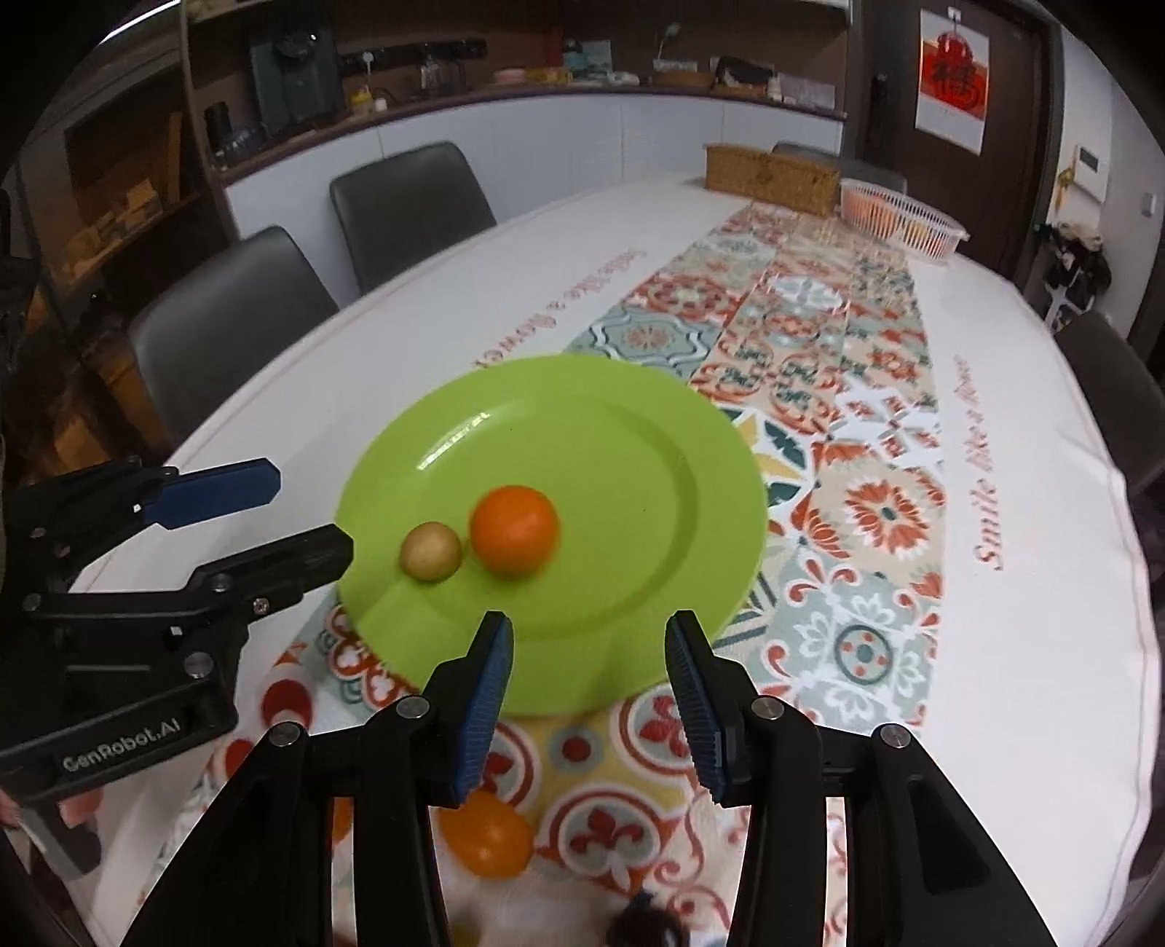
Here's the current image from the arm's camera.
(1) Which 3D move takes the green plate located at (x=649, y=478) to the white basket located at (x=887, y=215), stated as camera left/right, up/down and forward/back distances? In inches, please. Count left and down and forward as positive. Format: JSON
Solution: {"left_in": -18.8, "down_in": -18.7, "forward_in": 11.3}
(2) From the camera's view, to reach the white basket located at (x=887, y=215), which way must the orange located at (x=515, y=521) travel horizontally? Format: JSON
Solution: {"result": "right"}
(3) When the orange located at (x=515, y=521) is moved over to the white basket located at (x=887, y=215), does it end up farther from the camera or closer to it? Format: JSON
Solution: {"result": "farther"}
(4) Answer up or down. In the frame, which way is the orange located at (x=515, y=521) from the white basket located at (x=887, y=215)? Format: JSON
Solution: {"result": "down"}
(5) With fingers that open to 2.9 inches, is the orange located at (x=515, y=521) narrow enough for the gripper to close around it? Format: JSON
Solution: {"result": true}
